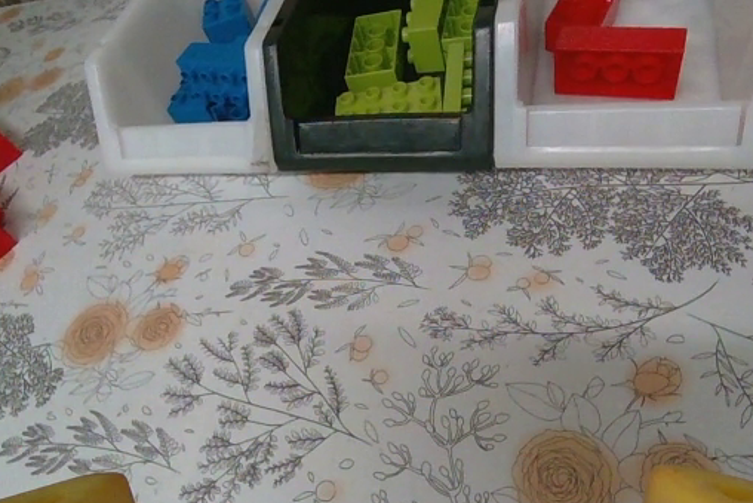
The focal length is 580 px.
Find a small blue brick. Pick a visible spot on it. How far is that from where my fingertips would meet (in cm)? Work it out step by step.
Where the fingertips would meet: at (389, 499), depth ~ 9.3 cm
Small blue brick: at (227, 18), depth ~ 40.2 cm
Forward = object depth - fingertip depth = 40.2 - 9.3 = 30.9 cm
Right of the fingertips ~ -10.9 cm
Down from the fingertips ~ -21.7 cm
Straight-line distance = sqrt(forward**2 + right**2 + down**2) = sqrt(30.9**2 + (-10.9)**2 + (-21.7)**2) = 39.3 cm
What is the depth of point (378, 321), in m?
0.284
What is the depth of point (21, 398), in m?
0.315
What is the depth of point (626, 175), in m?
0.294
